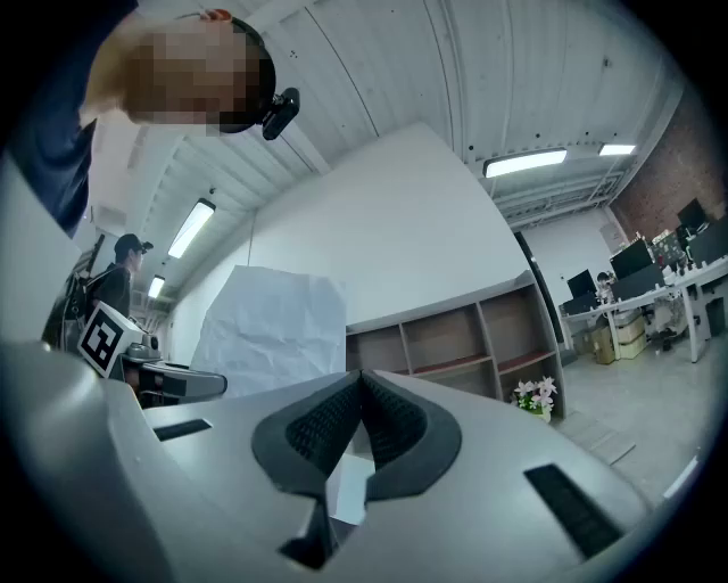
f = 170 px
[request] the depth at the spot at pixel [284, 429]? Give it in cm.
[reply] 4.4 centimetres
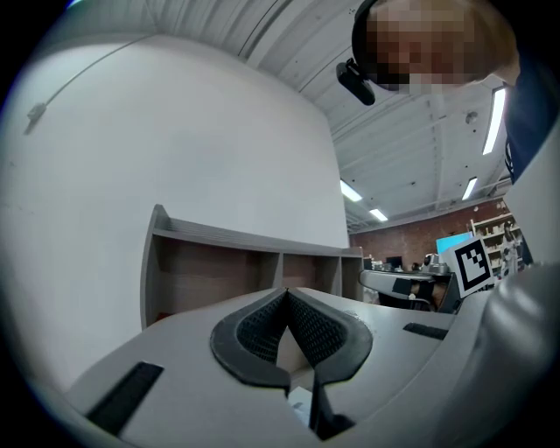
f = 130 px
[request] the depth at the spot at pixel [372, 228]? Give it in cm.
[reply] 447.0 centimetres
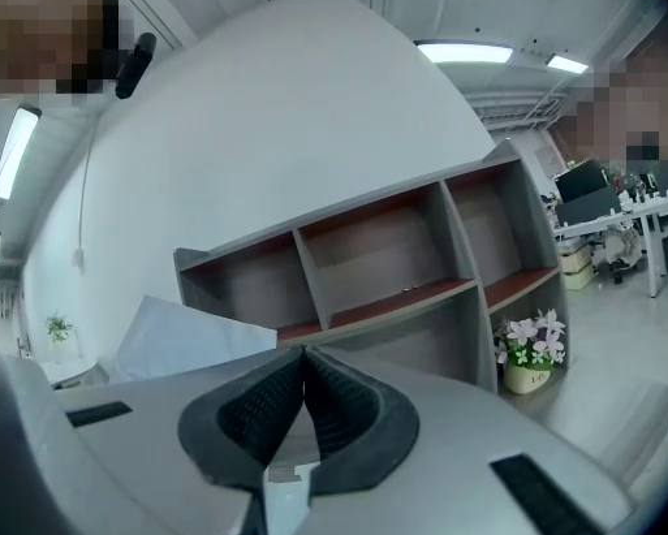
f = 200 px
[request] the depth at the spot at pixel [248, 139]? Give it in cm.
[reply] 52.1 centimetres
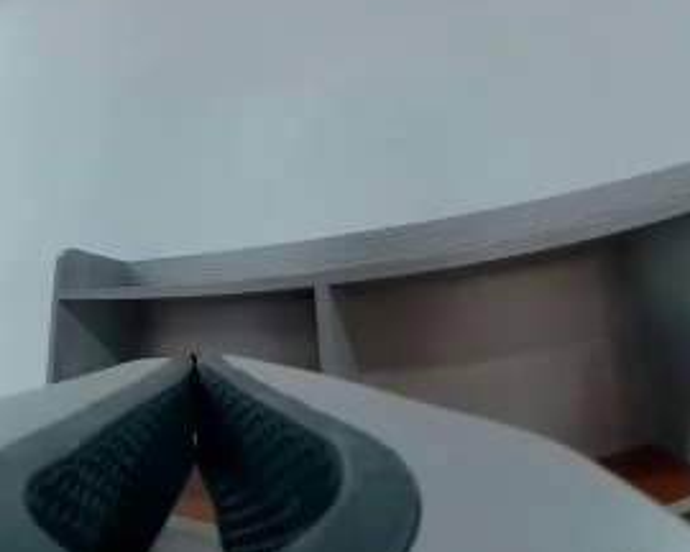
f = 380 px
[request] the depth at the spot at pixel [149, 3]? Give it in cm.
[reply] 57.0 centimetres
